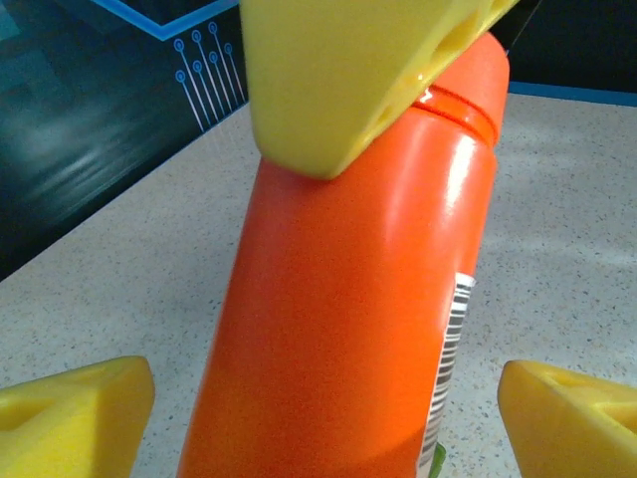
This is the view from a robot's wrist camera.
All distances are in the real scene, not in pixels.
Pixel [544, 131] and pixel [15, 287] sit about 66.5 centimetres from each other.
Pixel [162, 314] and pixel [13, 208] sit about 25.2 centimetres from each other.
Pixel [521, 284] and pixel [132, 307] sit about 36.9 centimetres from each other.
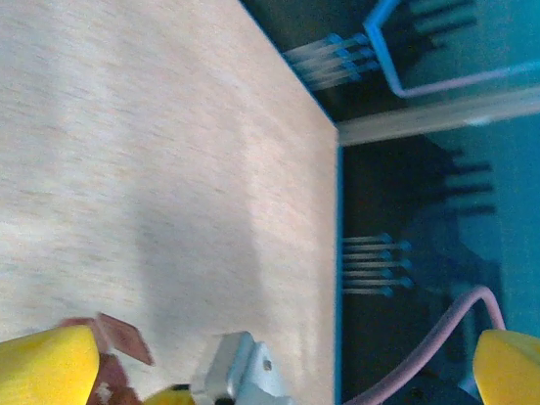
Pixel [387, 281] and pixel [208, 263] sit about 46.7 centimetres from each other.
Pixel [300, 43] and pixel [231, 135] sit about 26.8 centimetres from each other.
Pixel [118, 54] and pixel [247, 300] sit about 30.9 centimetres from each other.
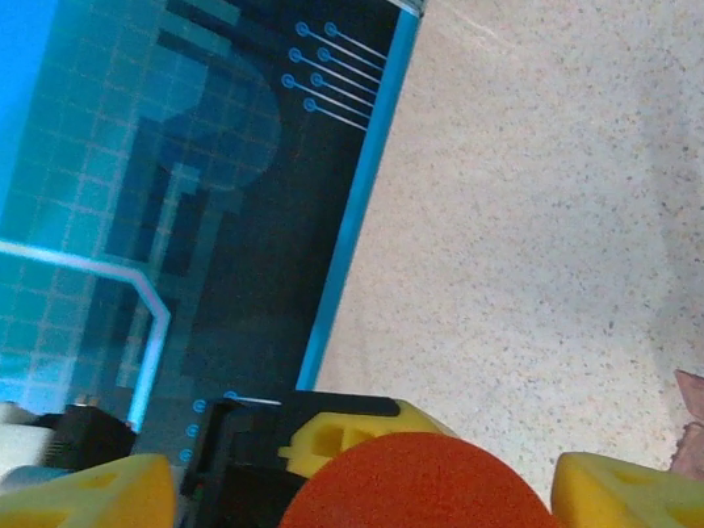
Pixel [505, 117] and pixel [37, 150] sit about 51.9 centimetres from each other.
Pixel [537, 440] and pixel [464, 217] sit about 23.0 centimetres from each other.
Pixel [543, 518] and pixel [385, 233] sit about 57.5 centimetres from each other.
